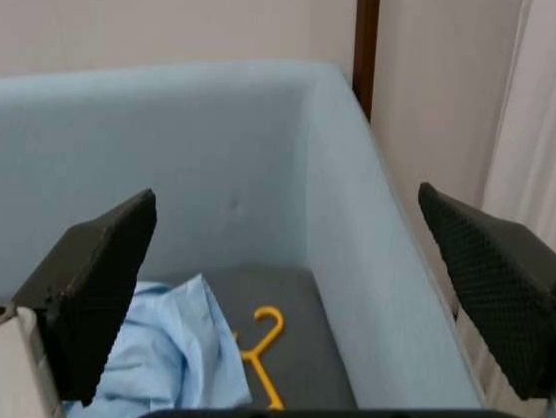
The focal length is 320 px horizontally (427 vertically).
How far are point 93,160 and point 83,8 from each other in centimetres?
27.4

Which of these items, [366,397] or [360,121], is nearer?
[366,397]

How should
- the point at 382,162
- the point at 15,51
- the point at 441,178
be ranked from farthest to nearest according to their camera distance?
the point at 441,178
the point at 15,51
the point at 382,162

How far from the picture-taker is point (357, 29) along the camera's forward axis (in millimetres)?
784

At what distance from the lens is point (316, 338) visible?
60.6cm

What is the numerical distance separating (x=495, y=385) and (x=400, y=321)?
915 millimetres

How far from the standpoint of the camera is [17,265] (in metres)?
0.734

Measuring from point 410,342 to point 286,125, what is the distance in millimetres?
469

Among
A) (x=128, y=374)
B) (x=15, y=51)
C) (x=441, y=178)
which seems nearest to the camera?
(x=128, y=374)

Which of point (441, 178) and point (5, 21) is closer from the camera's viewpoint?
point (5, 21)

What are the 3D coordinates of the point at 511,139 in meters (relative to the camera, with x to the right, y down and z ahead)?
(0.602, -0.135, 0.859)

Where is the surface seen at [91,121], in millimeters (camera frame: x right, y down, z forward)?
(-413, -145, 690)

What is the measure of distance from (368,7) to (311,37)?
142 millimetres

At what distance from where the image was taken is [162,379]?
1.477 feet

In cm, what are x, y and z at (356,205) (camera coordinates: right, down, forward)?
(12.8, -0.5, 54.2)

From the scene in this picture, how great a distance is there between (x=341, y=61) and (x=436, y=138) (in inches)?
13.56

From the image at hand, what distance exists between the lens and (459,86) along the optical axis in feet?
2.993

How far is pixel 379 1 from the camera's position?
75.3 cm

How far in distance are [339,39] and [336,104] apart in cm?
21.8

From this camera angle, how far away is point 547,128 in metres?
0.779

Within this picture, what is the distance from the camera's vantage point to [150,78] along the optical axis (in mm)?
706

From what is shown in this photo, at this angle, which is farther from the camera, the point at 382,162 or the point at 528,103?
the point at 528,103

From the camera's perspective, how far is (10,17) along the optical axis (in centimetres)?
71.1
